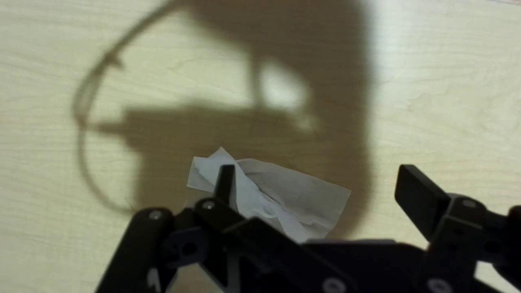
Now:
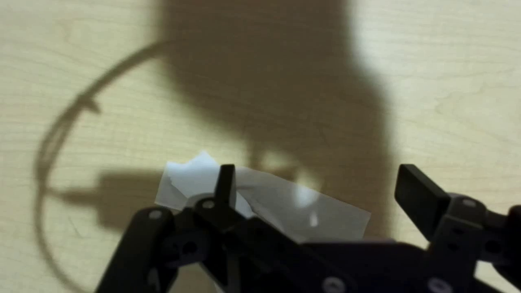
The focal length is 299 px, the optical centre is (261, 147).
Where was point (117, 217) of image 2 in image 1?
[160, 196]
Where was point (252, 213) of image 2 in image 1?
[260, 192]
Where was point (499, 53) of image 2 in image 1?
[465, 59]
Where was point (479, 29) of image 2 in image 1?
[450, 39]
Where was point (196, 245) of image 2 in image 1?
on the gripper
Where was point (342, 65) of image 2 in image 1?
[331, 74]
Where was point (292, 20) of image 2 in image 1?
[289, 37]
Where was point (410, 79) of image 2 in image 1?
[387, 84]
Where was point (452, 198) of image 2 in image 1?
on the gripper
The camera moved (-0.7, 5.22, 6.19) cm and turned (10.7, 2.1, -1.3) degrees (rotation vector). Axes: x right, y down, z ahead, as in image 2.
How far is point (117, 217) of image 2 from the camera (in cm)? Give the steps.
Match in image 1: (160, 196)
Lens distortion: small
Without the rotation = (160, 196) rotated by (-10.7, -2.1, 1.3) degrees = (140, 254)
Disparity in y = 254 - 217 = 37 px
Pixels from centre = 254 - 147 = 107 px
Depth = (focal length * move down - pixels from centre * move ahead) / disparity = (299 * 5.22 - 107 * 6.19) / 37 = (1560.78 - 662.33) / 37 = 898.45 / 37 = 24.3 cm
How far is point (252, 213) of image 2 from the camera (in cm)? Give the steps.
Match in image 1: (260, 192)
Lens distortion: small
Without the rotation = (260, 192) rotated by (-10.7, -2.1, 1.3) degrees = (247, 251)
Disparity in y = 251 - 213 = 38 px
Pixels from centre = 251 - 147 = 104 px
Depth = (focal length * move down - pixels from centre * move ahead) / disparity = (299 * 5.22 - 104 * 6.19) / 38 = (1560.78 - 643.76) / 38 = 917.02 / 38 = 24.1 cm
